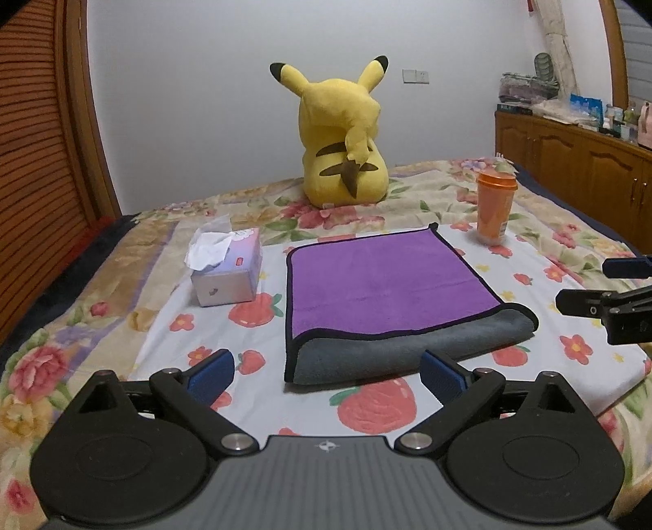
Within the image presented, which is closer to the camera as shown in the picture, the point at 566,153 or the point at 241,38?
the point at 566,153

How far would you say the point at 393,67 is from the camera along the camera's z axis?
1425 millimetres

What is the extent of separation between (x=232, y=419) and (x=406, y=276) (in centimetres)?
31.8

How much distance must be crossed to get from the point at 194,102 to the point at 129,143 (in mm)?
488

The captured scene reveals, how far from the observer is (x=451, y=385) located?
10.9cm

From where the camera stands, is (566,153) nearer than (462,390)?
No

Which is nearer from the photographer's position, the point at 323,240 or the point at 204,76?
the point at 323,240

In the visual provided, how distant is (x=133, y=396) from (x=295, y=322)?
30.7cm

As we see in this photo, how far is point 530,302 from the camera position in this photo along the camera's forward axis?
37.1cm

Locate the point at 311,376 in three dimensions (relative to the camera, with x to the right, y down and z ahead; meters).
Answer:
(-0.017, 0.093, 0.287)

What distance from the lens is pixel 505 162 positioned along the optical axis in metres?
1.001

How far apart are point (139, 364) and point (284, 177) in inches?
60.88

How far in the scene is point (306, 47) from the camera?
1.313m

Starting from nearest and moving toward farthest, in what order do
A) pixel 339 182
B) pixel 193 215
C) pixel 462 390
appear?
pixel 462 390 → pixel 339 182 → pixel 193 215

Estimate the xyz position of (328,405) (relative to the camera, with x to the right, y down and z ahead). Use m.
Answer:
(-0.001, 0.120, 0.279)

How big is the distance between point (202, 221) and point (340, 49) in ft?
4.329

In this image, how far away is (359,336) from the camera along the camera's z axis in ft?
1.048

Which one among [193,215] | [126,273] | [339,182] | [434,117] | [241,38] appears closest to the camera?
[126,273]

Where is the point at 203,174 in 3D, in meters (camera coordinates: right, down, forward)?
(-0.743, -0.636, 1.619)

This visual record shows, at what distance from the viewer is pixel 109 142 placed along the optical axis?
4.488ft

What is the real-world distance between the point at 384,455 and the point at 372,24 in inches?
76.95

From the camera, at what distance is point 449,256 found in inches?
19.37

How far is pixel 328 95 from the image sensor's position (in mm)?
638
